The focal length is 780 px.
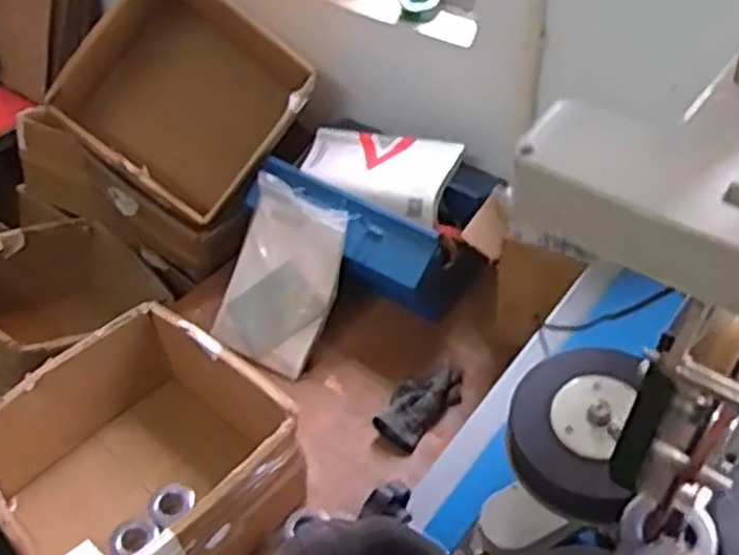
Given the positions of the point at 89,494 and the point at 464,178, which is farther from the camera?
the point at 464,178

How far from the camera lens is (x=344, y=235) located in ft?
3.778

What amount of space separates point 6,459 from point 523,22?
898mm

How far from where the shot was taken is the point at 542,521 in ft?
2.164

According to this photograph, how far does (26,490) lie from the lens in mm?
1045

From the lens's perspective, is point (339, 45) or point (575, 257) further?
point (339, 45)

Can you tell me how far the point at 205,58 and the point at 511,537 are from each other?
0.997 m

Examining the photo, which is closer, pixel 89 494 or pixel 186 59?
pixel 89 494

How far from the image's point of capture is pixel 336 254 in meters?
1.168

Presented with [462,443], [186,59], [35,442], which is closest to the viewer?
[462,443]

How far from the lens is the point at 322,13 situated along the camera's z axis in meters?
1.360

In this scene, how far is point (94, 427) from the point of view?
3.630ft

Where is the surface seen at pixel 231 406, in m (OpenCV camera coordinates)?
(-0.172, 0.160, 0.969)

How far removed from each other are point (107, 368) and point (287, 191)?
14.43 inches

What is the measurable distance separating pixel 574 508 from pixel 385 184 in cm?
70.0

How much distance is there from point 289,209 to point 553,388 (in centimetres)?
63.7

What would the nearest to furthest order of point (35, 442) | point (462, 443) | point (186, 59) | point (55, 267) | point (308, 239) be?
point (462, 443)
point (35, 442)
point (308, 239)
point (186, 59)
point (55, 267)

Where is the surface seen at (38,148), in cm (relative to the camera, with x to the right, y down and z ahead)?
(-70.2, -27.3, 163.3)

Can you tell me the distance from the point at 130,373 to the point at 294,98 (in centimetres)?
50.0

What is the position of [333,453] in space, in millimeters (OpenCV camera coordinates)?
(-51, 246, 1094)

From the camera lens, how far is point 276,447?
0.923m

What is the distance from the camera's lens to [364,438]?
111.7 cm

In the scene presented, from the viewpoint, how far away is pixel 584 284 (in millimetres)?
967
